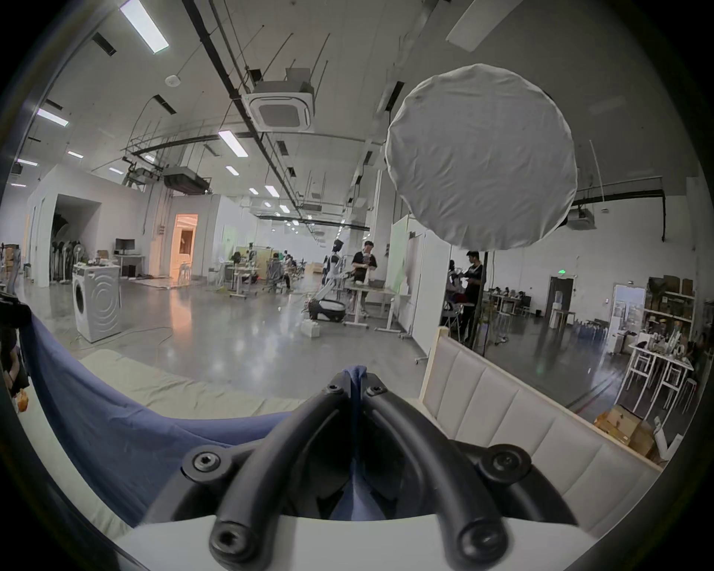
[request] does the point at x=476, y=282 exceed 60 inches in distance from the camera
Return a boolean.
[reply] true
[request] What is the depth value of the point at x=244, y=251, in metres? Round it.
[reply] 6.30 metres or so.
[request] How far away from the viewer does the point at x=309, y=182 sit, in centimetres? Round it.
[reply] I'd estimate 712 centimetres.
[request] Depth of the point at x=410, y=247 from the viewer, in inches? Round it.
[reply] About 158 inches from the camera.
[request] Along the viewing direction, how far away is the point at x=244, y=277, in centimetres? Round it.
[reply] About 608 centimetres from the camera.
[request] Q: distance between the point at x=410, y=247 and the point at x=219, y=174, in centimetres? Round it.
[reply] Roughly 705 centimetres.
